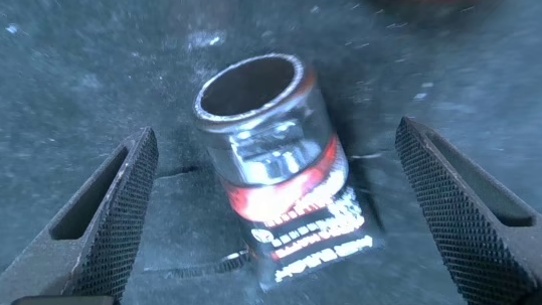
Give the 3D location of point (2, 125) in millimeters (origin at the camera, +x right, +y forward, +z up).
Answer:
(-115, 131, 12)

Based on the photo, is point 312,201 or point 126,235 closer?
point 126,235

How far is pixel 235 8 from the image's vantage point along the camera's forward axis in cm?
13.0

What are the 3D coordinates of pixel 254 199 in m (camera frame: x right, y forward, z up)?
(-0.006, 0.123, -0.018)

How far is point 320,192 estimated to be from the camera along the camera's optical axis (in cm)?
12.7

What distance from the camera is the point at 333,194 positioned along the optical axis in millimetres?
132

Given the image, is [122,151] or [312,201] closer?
[122,151]

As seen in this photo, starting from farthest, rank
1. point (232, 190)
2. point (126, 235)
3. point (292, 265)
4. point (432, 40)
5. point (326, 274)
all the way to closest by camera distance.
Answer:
point (326, 274) > point (292, 265) > point (432, 40) > point (232, 190) > point (126, 235)

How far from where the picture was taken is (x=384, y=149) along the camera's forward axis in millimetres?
169

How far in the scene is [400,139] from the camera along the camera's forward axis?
0.12 meters

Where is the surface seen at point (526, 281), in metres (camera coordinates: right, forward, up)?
(0.051, 0.069, -0.026)

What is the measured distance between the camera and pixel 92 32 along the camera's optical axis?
124 mm

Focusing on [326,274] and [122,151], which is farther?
[326,274]

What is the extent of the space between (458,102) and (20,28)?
0.20m

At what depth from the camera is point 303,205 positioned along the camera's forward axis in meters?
0.13

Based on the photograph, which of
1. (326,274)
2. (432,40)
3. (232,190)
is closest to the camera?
(232,190)

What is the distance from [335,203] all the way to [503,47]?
0.359 ft

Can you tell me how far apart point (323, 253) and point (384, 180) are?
50 mm

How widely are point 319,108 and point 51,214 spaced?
0.14 m

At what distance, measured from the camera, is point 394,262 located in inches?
8.03

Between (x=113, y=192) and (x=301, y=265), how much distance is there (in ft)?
0.40

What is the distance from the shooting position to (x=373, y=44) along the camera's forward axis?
0.478 feet

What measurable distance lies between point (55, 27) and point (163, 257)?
0.396 ft
